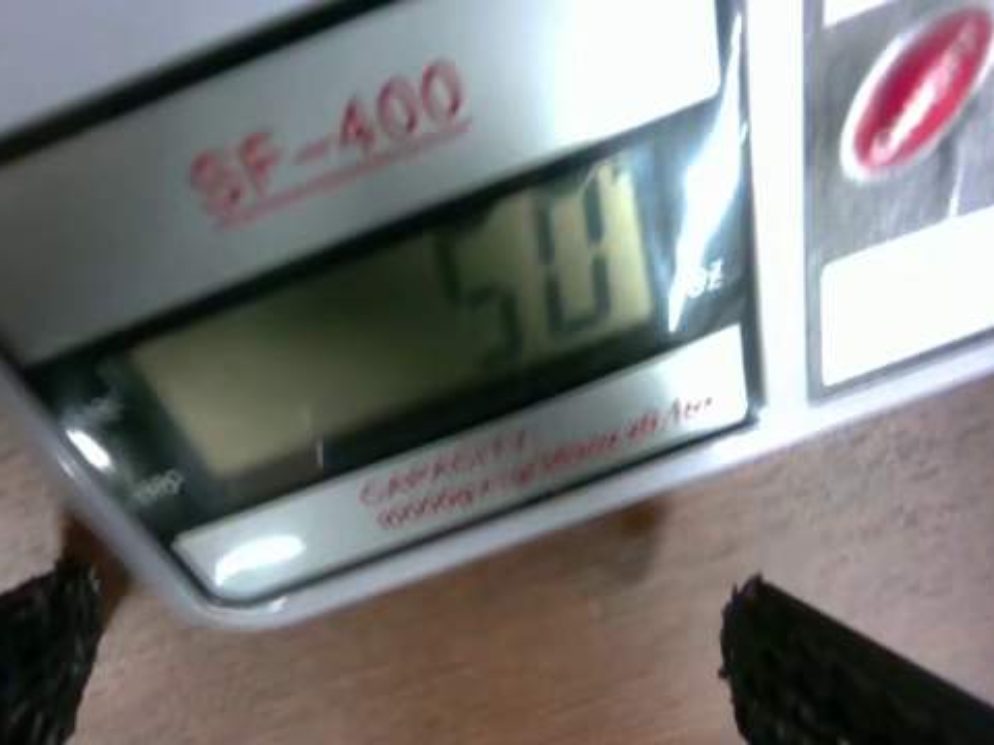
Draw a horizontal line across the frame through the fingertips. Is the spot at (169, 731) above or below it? below
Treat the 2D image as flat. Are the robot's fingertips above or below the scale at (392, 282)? below
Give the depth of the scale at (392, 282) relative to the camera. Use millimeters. 61
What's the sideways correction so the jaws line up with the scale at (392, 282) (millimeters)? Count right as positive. -2
